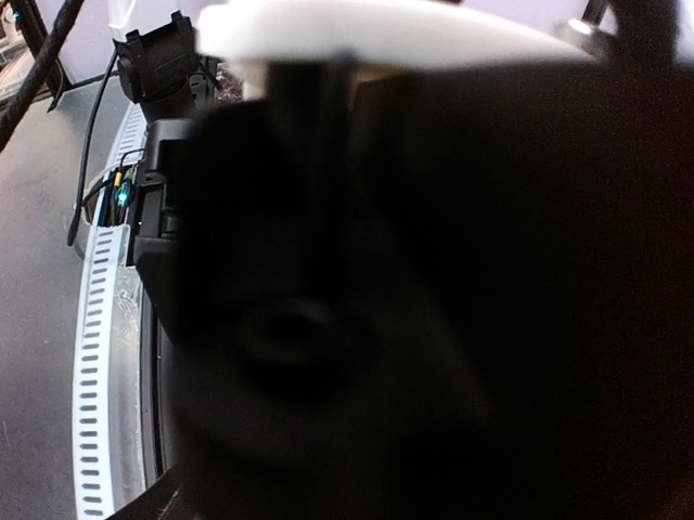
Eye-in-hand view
<question>Tell me how far into the scene the spot at pixel 54,76 sits, measured from the camera. Answer in a sentence.</question>
<answer>The camera sees the spot at pixel 54,76 at a depth of 17.6 inches.</answer>
<question>Tell me how far into the scene the spot at pixel 65,494 sits, measured from the camera. Answer in a sentence.</question>
<answer>The camera sees the spot at pixel 65,494 at a depth of 8.0 inches.</answer>
<question>Tell me how far into the scene the spot at pixel 128,118 sits, measured from the camera. Answer in a sentence.</question>
<answer>The camera sees the spot at pixel 128,118 at a depth of 16.7 inches.</answer>
<question>Tell me how far into the scene the spot at pixel 81,456 sits, measured from the camera. Answer in a sentence.</question>
<answer>The camera sees the spot at pixel 81,456 at a depth of 8.7 inches.</answer>
<question>Tell me how far into the scene the spot at pixel 155,190 sits, measured from the camera. Answer in a sentence.</question>
<answer>The camera sees the spot at pixel 155,190 at a depth of 14.1 inches.</answer>
